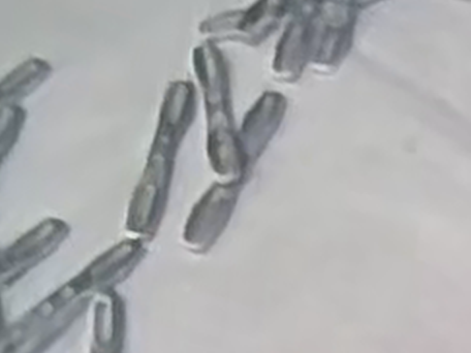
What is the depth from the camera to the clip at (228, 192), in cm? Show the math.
Edges: (279, 92), (191, 250)
Physical size across the view: about 5.9 cm
Size in pixels = sqrt((279 - 191)^2 + (250 - 92)^2) = 181 px
Focal length: about 1460 px
Depth = focal length * physical size / size in pixels = 1460 * 5.9 / 181 = 47.6 cm
